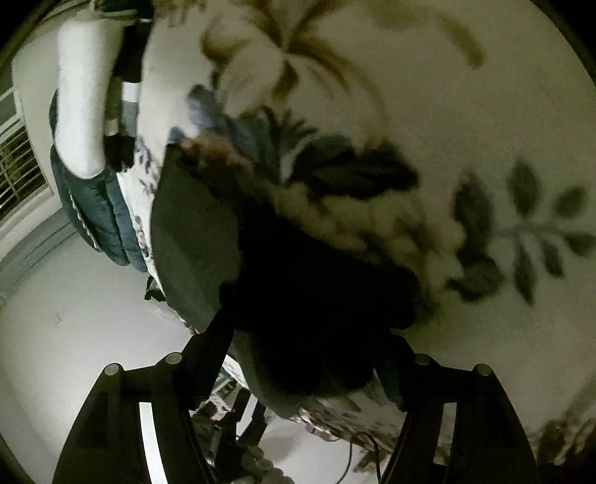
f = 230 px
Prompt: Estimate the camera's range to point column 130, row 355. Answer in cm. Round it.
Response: I'd say 150 cm.

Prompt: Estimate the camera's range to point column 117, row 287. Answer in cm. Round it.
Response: I'd say 165 cm.

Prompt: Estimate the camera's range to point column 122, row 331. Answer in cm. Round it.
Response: I'd say 154 cm.

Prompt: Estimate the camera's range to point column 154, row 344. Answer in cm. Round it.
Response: I'd say 168 cm.

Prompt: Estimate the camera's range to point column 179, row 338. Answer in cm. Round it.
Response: I'd say 183 cm.

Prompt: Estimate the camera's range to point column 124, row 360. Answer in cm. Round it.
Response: I'd say 145 cm.

